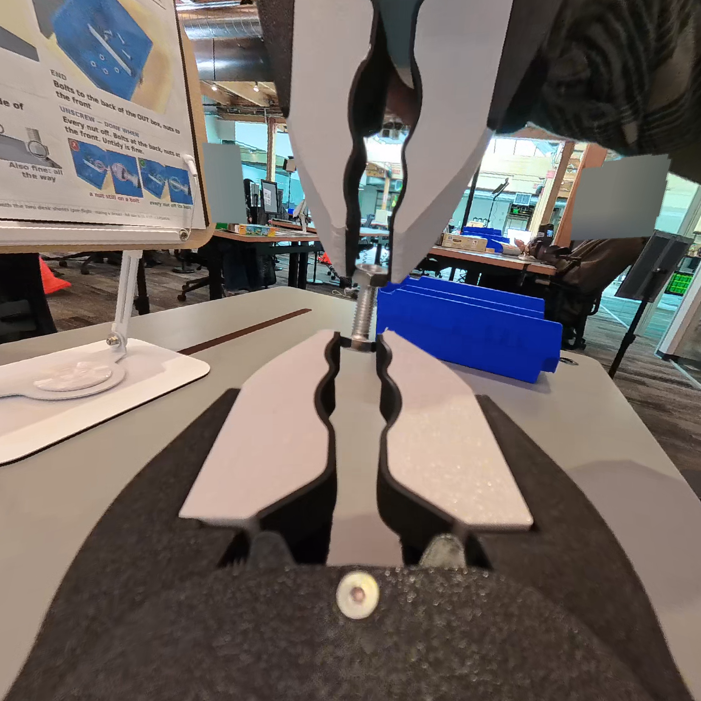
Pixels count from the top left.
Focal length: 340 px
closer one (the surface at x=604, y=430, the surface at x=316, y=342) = The surface at x=316, y=342.
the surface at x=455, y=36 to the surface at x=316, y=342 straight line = 10.0cm.
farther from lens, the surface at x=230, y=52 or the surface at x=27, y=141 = The surface at x=230, y=52.
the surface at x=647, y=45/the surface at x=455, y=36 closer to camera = The surface at x=455, y=36.
